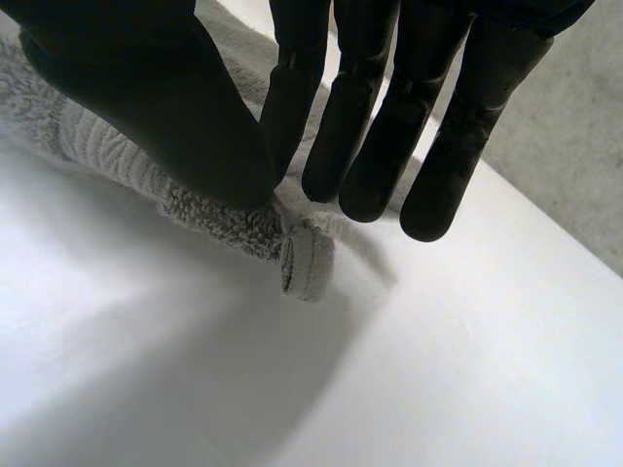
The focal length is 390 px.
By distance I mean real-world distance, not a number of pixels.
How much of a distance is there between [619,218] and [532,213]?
0.109 meters

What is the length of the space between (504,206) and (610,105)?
6.90 inches

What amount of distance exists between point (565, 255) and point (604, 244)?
9.7cm

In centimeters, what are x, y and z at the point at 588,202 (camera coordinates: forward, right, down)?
(50.6, 37.4, -3.7)

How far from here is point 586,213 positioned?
512mm

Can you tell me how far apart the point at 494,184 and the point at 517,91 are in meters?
0.132

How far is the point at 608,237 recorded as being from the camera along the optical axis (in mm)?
505

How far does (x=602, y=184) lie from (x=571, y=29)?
197mm

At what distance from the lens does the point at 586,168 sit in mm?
497

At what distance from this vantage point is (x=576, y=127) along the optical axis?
48.9 cm

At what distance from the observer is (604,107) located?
0.467 metres

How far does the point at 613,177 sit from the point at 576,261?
121 mm

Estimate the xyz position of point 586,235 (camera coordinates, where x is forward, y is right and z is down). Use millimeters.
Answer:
(519, 381, 8)

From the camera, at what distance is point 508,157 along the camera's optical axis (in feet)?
1.791

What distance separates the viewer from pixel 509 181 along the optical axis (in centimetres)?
55.3

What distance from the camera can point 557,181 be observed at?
52.0 cm

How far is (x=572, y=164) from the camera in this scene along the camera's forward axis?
0.504 meters

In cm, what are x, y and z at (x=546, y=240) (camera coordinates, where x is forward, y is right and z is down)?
(46.6, 29.2, 1.3)
